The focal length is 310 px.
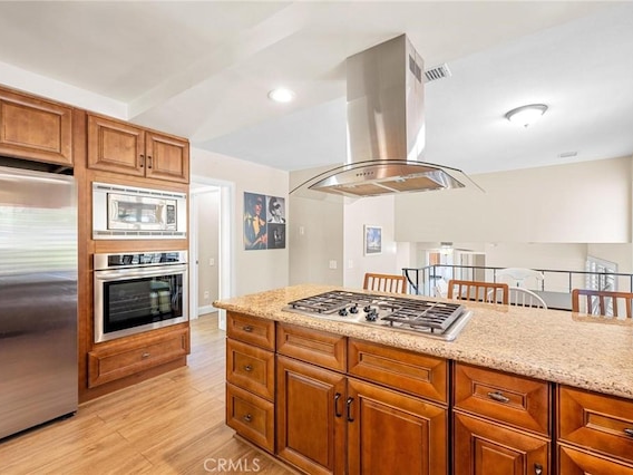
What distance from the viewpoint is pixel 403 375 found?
1.32 m

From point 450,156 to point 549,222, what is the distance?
83.9 inches

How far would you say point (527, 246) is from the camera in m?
6.24

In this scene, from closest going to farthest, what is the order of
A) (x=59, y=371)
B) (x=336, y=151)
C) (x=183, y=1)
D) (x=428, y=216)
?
(x=183, y=1) → (x=59, y=371) → (x=336, y=151) → (x=428, y=216)

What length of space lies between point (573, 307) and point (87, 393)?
140 inches

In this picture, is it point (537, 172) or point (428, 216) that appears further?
point (428, 216)

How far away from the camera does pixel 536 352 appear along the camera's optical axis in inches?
44.1

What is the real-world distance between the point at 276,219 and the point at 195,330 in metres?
1.99

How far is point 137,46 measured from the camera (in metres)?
1.97

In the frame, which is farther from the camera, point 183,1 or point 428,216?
point 428,216

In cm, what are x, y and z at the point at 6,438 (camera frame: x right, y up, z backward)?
(-202, -132, -213)

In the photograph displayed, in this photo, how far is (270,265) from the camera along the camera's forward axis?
4.81 meters

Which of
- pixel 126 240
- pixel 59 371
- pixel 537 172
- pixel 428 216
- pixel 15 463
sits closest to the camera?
pixel 15 463

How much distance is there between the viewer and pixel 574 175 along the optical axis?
15.2 feet

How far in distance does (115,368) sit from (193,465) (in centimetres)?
126

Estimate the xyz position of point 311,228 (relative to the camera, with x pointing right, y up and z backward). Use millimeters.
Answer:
(-65, 147, -4882)

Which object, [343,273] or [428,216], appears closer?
[343,273]

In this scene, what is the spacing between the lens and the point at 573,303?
73.0 inches

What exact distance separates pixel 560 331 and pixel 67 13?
2.94m

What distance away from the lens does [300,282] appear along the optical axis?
4.93 meters

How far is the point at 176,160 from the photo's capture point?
3095mm

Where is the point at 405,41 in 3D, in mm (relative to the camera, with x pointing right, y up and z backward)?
(446, 976, -1539)

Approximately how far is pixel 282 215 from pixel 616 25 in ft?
13.4
